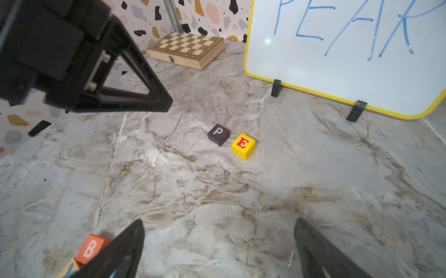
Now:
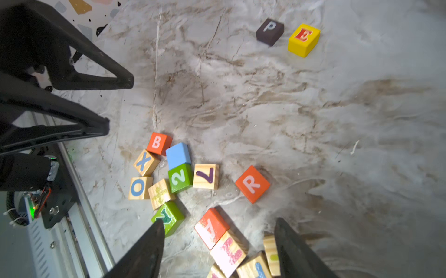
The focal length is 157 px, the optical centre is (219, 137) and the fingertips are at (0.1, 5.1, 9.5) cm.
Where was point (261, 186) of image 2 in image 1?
out of view
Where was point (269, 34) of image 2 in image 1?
[218, 137]
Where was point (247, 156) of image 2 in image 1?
[191, 268]
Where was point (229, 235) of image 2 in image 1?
out of view
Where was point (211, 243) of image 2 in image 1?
out of view
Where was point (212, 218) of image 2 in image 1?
out of view
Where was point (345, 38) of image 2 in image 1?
[276, 146]
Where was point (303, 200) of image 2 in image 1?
out of view
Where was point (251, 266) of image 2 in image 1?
out of view
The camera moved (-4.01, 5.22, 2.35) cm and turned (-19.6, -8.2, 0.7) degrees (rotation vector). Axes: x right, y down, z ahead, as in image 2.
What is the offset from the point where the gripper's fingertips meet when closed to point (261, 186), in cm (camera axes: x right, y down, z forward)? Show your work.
Same point in image 1: out of view, so can't triangulate
Depth ≈ 17.6 cm
Right of the camera ≈ 4.7 cm
Down from the camera ≈ 5.1 cm
From the fingertips = (right, down, depth) - fingertips = (4.7, 5.1, 17.6) - (0.1, 5.1, 9.5) = (4.6, 0.0, 8.1) cm
If I closed now, would that point be between the fingertips? no
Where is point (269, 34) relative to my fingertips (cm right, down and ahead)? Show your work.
Same point in image 1: (218, 137)
Lens distortion: small, but non-square pixels can throw off triangulation
Depth ≈ 23.3 cm
Right of the camera ≈ 7.4 cm
Down from the camera ≈ -14.3 cm
From the fingertips = (right, down, depth) - fingertips = (7.4, -14.3, 23.3) - (0.1, 5.1, 9.5) = (7.3, -19.4, 13.8) cm
If I closed now, would that point be between the fingertips? no
